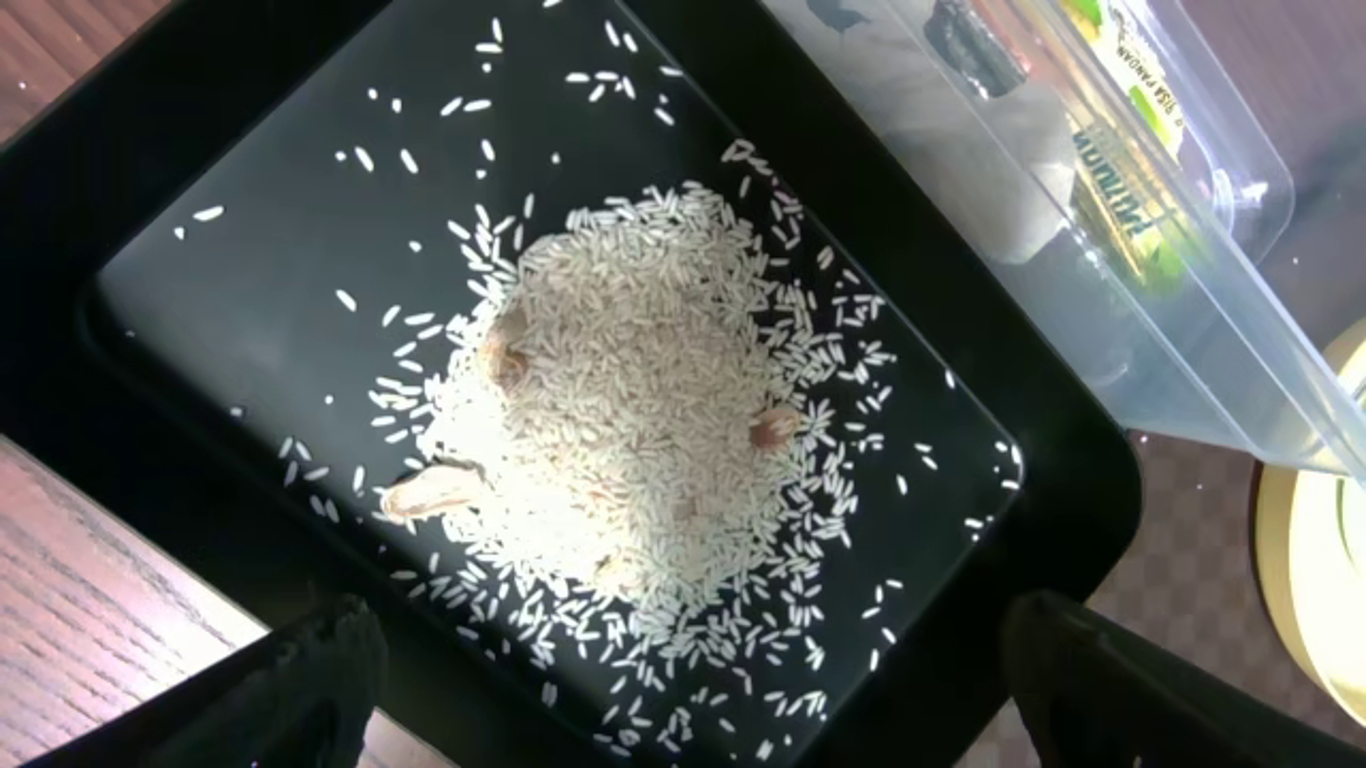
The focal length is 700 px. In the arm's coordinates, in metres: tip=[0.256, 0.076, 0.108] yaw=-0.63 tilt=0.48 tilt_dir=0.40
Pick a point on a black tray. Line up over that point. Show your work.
Black tray: pixel (1068, 491)
Spot straight below the gripper: (585, 480)
Gap right in the picture ~ 0.161 m
Gap up in the picture ~ -0.008 m
Picture right, in the arm's axes = (cos(yaw), sin(yaw)) = (cos(-0.63), sin(-0.63)) = (0.808, -0.589)
Picture up, in the arm's axes = (-sin(yaw), cos(yaw)) = (0.589, 0.808)
Move = gap right * picture right + gap up * picture up = 0.161 * (0.808, -0.589) + (-0.008) * (0.589, 0.808) = (0.125, -0.101) m
New position = tip + move = (0.256, 0.076) + (0.125, -0.101) = (0.381, -0.025) m
Distance to move = sqrt(0.125**2 + (-0.101)**2) = 0.161 m
Lined up before the move (within 0.02 m)? 0.161 >= 0.02, so no
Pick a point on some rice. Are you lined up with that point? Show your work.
Rice: pixel (639, 406)
Spot straight below the gripper: (585, 480)
Gap right in the picture ~ 0.016 m
Gap up in the picture ~ 0.022 m
Picture right, in the arm's axes = (cos(yaw), sin(yaw)) = (cos(-0.63), sin(-0.63)) = (0.808, -0.589)
Picture up, in the arm's axes = (-sin(yaw), cos(yaw)) = (0.589, 0.808)
Move = gap right * picture right + gap up * picture up = 0.016 * (0.808, -0.589) + 0.022 * (0.589, 0.808) = (0.026, 0.008) m
New position = tip + move = (0.256, 0.076) + (0.026, 0.008) = (0.282, 0.084) m
Distance to move = sqrt(0.026**2 + 0.008**2) = 0.027 m
Lined up (within 0.02 m)? 0.027 >= 0.02, so no
